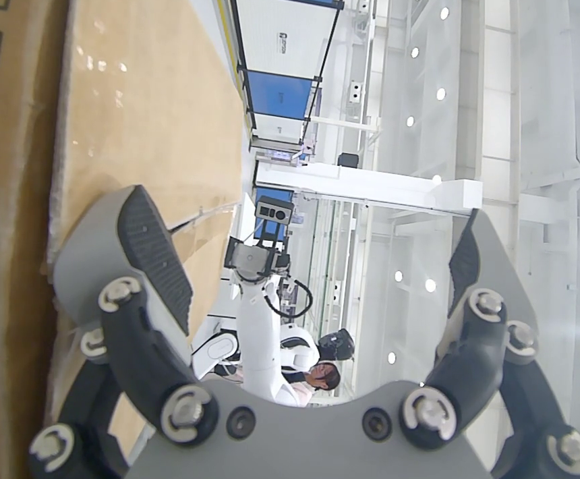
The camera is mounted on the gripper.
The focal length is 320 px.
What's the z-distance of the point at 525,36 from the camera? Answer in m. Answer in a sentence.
It's 4.25 meters away.
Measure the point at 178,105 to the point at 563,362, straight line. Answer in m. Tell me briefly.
Roughly 5.60 meters in a straight line.
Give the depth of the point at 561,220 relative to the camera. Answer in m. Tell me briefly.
Estimated at 4.06 meters.
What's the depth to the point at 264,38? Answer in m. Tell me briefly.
3.20 meters from the camera.
